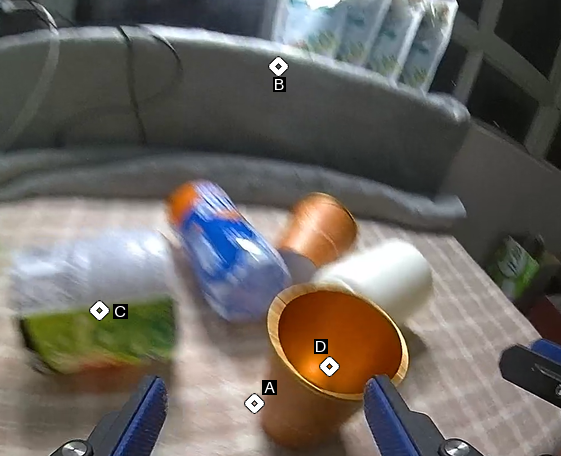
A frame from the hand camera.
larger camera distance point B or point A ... point B
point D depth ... 7.7 inches
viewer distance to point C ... 6.4 inches
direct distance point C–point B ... 13.8 inches
